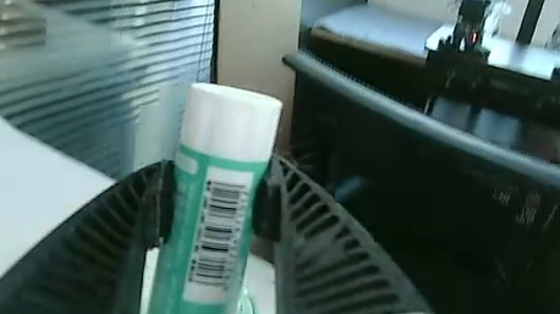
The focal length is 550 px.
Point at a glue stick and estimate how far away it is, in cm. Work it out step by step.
Pixel: (230, 122)
Opposite edges: (171, 230), (248, 246)
Size in pixels = √((248 − 171)² + (246 − 230)²) = 79 px
Real size ≈ 1.8 cm
Distance from the camera = focal length × real size ÷ size in pixels = 550 × 1.8 ÷ 79 = 12.5 cm
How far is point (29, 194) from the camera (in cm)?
63.0
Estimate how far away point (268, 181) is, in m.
0.13
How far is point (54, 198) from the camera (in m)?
0.63
